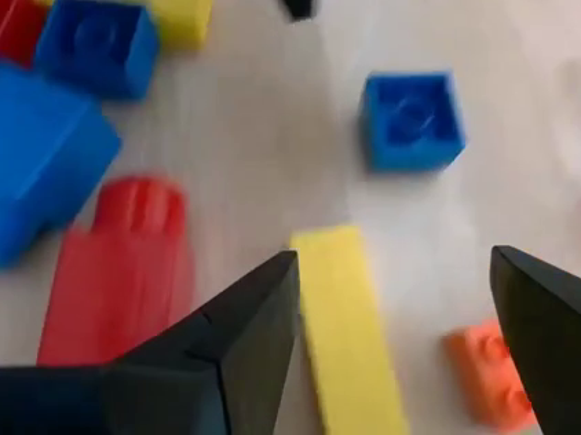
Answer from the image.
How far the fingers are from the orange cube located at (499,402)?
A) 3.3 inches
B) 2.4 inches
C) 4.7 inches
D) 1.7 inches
B
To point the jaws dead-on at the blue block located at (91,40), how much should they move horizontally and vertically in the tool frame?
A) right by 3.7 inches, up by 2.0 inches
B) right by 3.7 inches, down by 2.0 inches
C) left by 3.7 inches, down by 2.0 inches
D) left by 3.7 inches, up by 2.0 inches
D
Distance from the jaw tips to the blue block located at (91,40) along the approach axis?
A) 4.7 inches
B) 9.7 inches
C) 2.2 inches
C
